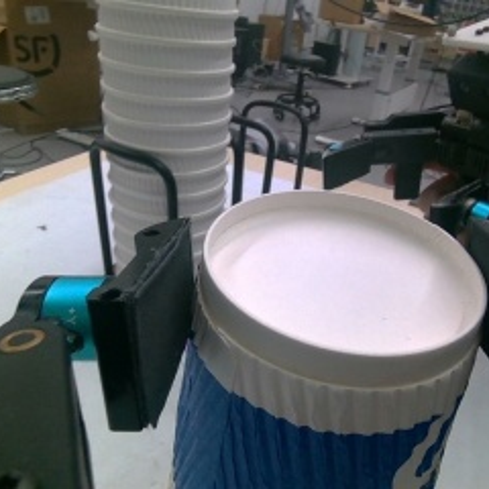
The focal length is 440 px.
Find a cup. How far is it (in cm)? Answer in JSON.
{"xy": [333, 347], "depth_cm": 7.1}
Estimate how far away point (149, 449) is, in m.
0.236
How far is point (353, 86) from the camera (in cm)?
459.4
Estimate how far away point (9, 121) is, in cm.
233.0
